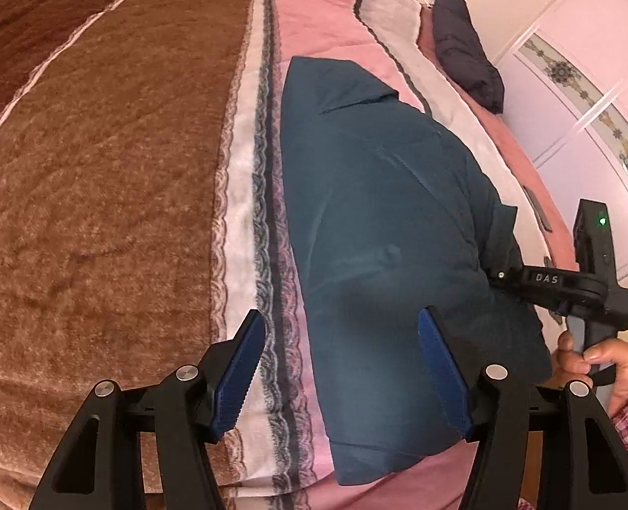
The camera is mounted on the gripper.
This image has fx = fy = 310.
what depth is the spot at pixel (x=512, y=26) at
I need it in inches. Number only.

50.4

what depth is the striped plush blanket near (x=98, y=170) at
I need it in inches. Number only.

8.4

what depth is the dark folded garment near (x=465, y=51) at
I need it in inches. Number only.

36.6

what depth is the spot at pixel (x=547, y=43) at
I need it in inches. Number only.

47.6

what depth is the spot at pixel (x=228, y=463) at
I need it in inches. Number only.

6.8

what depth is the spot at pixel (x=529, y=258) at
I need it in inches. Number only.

19.8

